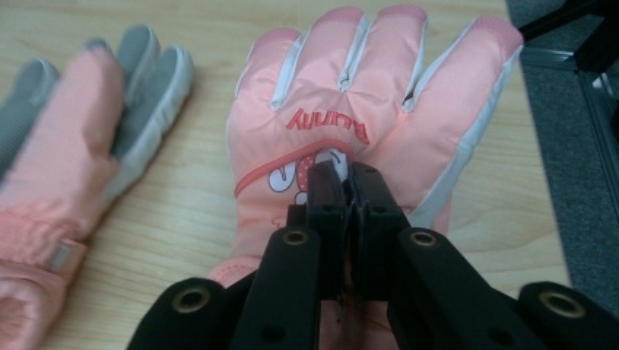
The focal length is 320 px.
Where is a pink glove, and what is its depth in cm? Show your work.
Location: (340, 101)
Edge pixels: (228, 135), (466, 162)
Apparent span = √((466 - 228)² + (162 - 135)²) = 240 px
True span ≈ 10.5 cm
Depth = focal length × true span / apparent span = 320 × 10.5 / 240 = 14.0 cm
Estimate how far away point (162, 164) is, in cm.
20.4
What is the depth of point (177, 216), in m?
0.187
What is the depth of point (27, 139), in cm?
18.0
